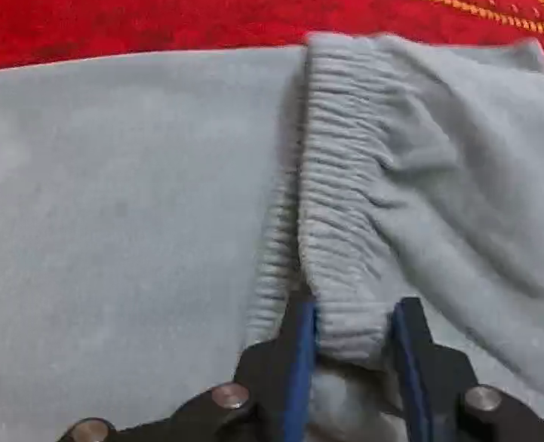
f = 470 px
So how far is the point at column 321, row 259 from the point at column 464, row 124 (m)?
0.068
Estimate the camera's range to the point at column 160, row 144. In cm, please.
16.3
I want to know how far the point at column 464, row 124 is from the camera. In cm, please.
14.6
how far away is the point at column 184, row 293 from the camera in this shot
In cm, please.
14.1
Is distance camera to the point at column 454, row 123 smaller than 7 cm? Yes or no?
no
